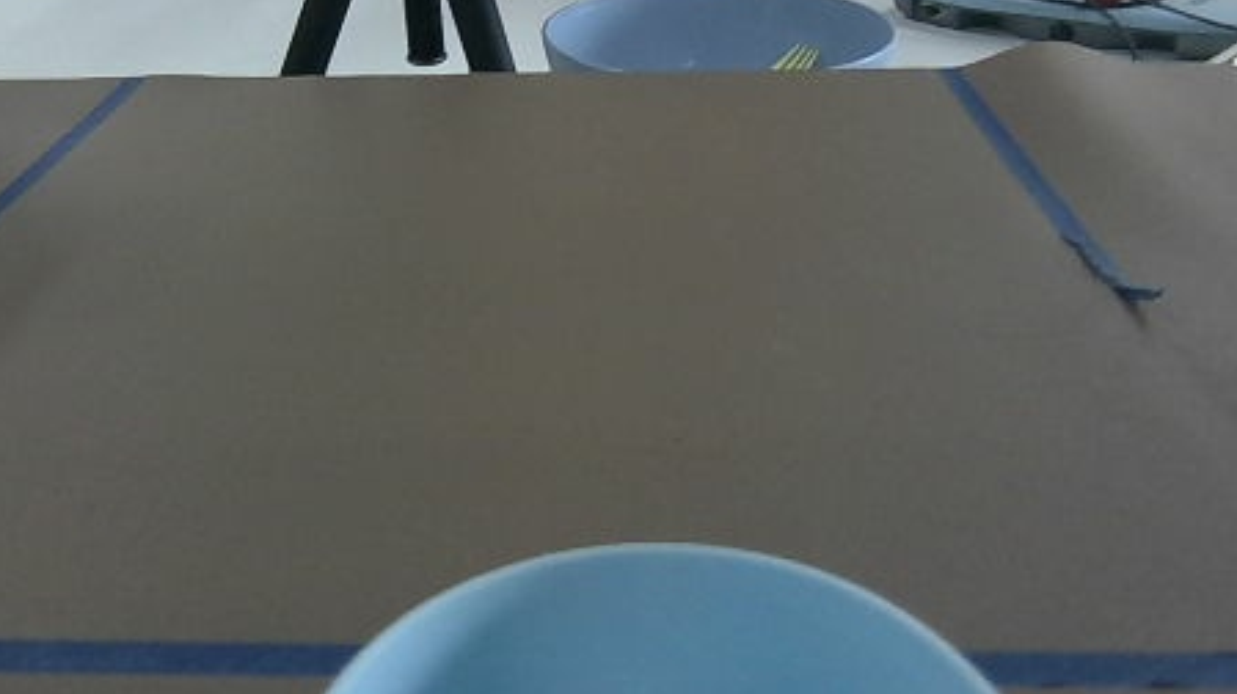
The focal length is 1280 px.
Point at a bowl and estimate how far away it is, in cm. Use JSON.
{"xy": [695, 26], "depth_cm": 79.2}
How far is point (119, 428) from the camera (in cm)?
35.4
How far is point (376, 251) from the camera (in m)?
0.452
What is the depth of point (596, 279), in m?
0.427
